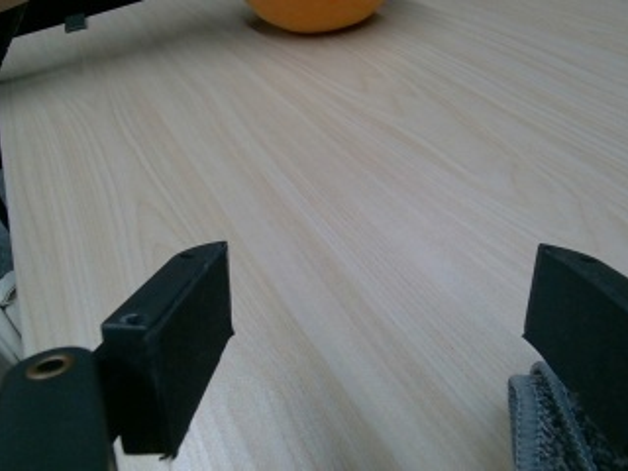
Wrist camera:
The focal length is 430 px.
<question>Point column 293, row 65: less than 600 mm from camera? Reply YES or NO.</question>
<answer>YES.</answer>
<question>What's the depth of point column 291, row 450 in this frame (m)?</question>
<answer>Roughly 0.144 m.</answer>
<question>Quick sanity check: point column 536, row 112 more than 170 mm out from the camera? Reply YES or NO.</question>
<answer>YES.</answer>
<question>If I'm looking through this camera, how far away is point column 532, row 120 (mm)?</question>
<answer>Close to 250 mm.</answer>
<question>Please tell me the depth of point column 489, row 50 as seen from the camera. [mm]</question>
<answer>I'd estimate 317 mm.</answer>
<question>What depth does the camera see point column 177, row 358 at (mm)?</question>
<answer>Close to 74 mm.</answer>
